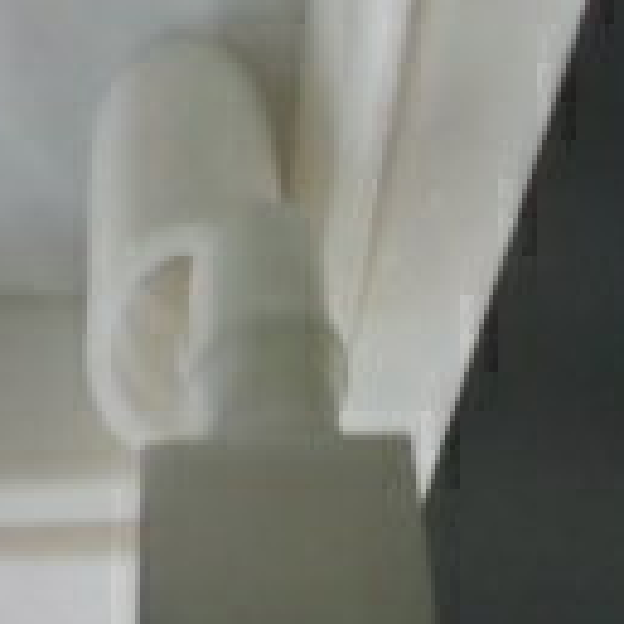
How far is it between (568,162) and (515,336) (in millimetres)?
28

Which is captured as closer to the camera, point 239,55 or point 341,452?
point 341,452

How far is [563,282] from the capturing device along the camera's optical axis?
172 mm

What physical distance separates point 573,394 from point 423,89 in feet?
0.318

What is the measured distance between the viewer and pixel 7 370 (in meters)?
0.135

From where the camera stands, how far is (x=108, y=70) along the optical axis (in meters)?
0.126

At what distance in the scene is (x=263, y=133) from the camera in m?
0.128

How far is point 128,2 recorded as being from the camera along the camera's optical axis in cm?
12.1

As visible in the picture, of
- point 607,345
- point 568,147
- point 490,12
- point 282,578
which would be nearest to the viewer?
point 282,578

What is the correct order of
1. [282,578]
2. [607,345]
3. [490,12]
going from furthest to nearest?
[607,345] → [490,12] → [282,578]

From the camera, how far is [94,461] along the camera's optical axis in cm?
13.1

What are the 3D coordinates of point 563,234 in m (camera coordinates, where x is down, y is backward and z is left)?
(-0.009, -0.166, -0.052)

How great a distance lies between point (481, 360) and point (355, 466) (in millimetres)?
103

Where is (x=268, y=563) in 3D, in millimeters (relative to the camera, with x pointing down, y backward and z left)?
(14, -77, 4)

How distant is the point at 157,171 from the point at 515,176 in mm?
53

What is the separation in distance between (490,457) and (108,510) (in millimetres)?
101

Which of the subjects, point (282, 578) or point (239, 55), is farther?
point (239, 55)

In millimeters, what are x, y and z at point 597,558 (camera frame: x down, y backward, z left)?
(39, -222, -79)

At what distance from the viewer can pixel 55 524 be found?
0.433 ft

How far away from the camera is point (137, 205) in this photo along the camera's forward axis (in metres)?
0.112

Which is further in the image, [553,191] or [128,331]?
[553,191]

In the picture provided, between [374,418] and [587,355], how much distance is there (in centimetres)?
7.0

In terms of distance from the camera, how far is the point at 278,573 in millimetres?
77
